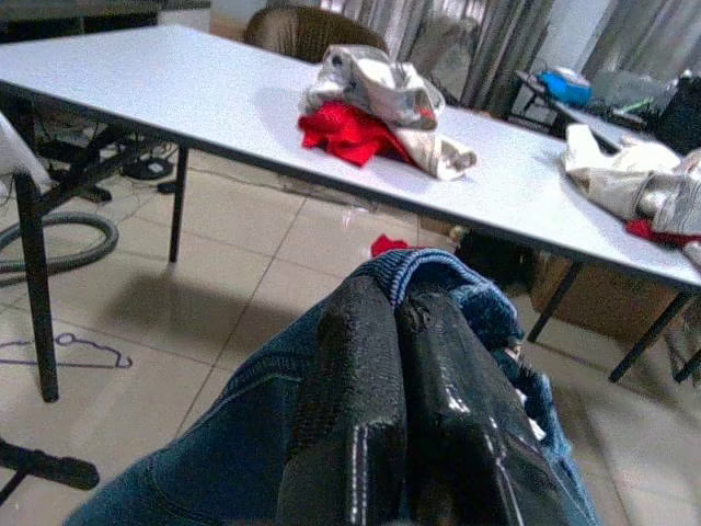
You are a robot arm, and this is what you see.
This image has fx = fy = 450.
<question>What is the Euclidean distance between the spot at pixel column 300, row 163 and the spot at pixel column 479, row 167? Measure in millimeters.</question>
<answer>343 millimeters</answer>
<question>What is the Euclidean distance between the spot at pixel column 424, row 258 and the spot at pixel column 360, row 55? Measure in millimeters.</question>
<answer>700 millimeters</answer>
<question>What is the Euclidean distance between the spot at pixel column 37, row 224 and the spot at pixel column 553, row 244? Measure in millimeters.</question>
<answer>809 millimeters</answer>
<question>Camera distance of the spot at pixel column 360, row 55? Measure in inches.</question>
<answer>28.1 inches</answer>
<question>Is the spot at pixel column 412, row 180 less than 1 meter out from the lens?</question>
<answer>yes</answer>
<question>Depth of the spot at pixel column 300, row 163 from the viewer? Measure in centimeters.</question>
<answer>58.8 centimeters</answer>
